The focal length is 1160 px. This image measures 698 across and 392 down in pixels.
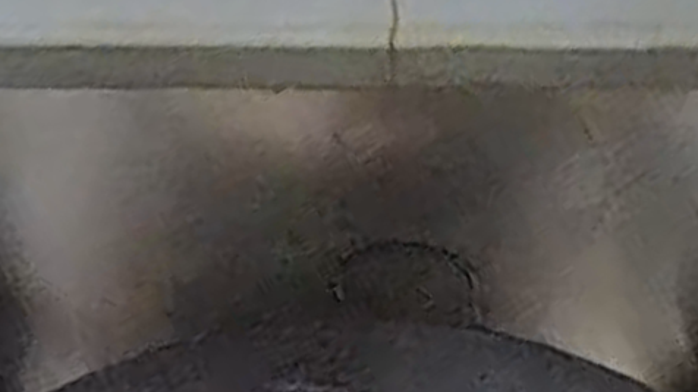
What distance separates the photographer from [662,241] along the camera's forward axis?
1283mm

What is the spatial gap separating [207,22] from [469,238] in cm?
36.8

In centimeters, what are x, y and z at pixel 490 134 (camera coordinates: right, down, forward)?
(15.0, -6.5, 122.7)

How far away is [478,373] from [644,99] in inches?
15.89

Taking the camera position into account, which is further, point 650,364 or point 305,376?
point 650,364

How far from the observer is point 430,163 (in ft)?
4.079

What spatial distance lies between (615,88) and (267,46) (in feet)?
1.169

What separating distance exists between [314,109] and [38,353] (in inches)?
14.92

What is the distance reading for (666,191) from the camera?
1.248 m

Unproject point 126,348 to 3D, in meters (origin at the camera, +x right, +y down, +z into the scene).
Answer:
(-0.231, 0.159, 1.219)

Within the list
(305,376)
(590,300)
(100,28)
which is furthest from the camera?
(590,300)

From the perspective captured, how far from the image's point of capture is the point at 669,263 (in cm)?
129.5

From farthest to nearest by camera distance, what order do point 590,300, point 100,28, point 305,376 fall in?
point 590,300
point 100,28
point 305,376

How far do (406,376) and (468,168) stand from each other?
36.0cm

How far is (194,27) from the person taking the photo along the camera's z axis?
3.873 ft

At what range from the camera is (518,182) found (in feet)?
4.140

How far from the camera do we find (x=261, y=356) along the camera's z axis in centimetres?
95.2

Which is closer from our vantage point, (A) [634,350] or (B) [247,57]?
(B) [247,57]

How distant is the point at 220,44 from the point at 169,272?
0.240 m

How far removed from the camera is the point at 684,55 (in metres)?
1.146

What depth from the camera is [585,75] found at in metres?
1.180

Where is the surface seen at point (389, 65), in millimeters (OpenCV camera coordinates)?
(42, -133, 1197)

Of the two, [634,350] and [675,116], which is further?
[634,350]
